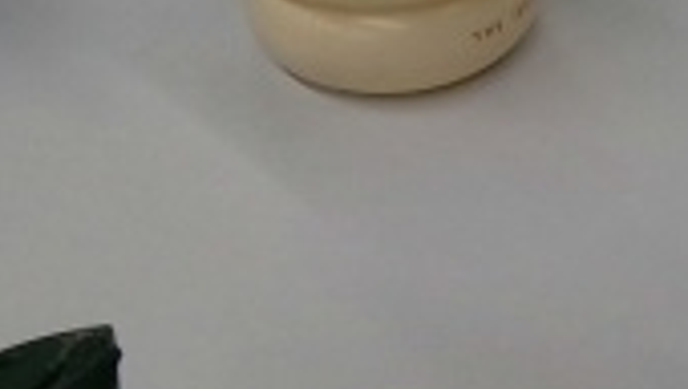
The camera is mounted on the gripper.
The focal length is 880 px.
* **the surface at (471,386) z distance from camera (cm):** 21.0
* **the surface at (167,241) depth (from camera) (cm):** 26.5
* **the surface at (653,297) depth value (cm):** 22.1
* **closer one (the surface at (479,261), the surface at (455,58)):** surface at (479,261)
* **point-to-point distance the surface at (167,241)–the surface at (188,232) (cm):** 0.6
